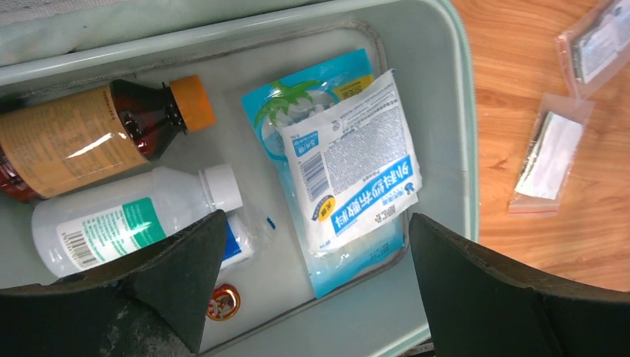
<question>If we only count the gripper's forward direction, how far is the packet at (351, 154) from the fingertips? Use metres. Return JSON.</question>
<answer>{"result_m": 0.059}</answer>
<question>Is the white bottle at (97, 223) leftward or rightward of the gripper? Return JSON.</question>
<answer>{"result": "left"}</answer>
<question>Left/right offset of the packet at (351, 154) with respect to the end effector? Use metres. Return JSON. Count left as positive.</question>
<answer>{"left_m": -0.020}</answer>
